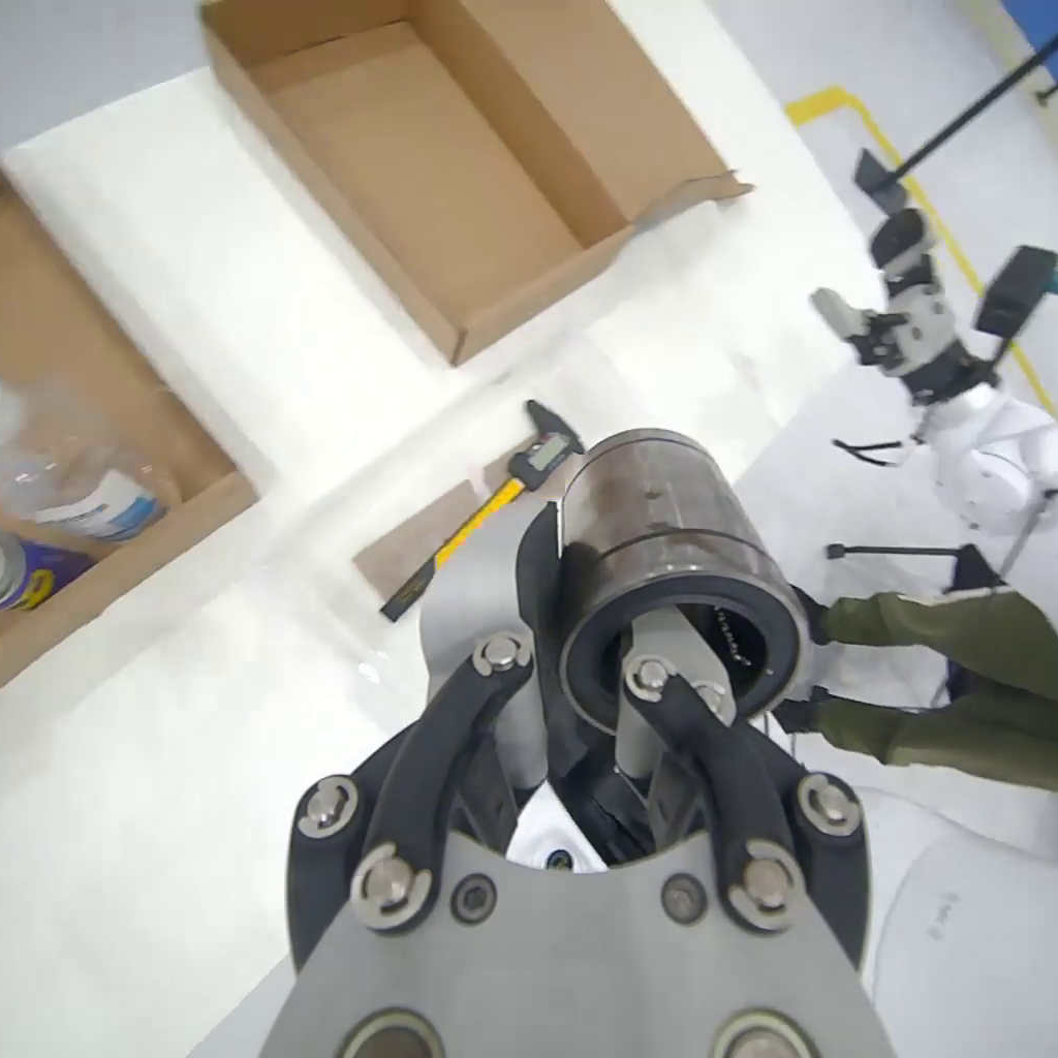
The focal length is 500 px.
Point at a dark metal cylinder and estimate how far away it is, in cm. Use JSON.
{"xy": [656, 528], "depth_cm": 11.3}
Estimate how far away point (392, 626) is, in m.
0.398
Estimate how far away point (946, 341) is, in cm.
41.0
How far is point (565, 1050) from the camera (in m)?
0.047
